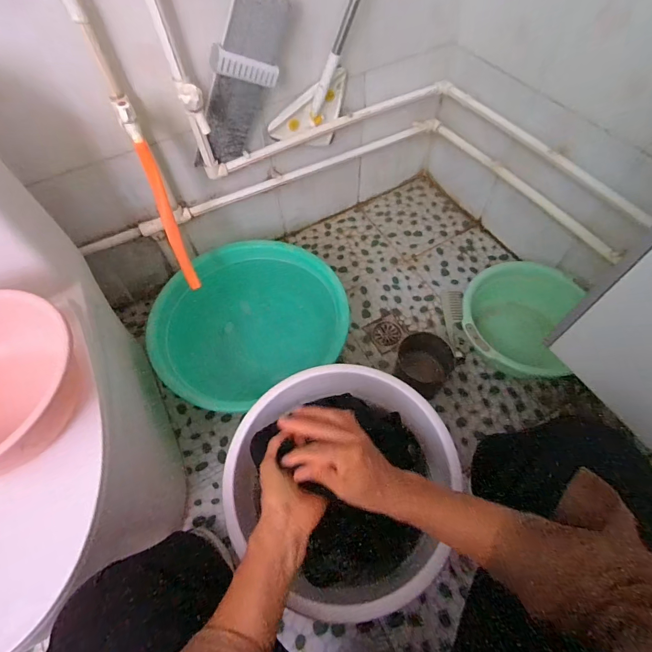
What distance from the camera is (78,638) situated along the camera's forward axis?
368 mm

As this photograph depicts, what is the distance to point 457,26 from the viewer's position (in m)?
1.054

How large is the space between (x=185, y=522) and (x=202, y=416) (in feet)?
0.822

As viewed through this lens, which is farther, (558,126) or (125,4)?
(558,126)

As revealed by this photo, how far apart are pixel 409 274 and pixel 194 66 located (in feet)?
2.546

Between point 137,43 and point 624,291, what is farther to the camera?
point 137,43

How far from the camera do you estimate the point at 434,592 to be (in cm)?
76.4

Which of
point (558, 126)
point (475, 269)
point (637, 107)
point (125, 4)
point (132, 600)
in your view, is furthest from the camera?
point (475, 269)

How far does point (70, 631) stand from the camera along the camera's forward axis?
0.366m

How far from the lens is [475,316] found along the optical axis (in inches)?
46.46

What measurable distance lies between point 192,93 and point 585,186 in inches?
35.51

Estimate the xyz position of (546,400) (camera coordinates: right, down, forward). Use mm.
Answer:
(568, 193, 951)

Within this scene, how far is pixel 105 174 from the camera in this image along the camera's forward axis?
871 millimetres

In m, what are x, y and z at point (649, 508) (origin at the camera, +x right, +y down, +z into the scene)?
(0.711, 0.400, 0.809)

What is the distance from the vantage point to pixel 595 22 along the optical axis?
0.825 m

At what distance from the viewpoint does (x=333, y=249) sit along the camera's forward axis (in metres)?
1.239

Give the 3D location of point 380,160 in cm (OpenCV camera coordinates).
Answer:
(18.0, -54.9, 122.5)

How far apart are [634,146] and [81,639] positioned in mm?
1234

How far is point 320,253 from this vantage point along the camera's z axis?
1.243m

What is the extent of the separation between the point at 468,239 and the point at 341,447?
102.9 centimetres

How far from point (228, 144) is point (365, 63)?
413mm

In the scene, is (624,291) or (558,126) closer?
(624,291)

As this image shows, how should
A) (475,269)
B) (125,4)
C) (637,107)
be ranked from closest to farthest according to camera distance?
(125,4) < (637,107) < (475,269)
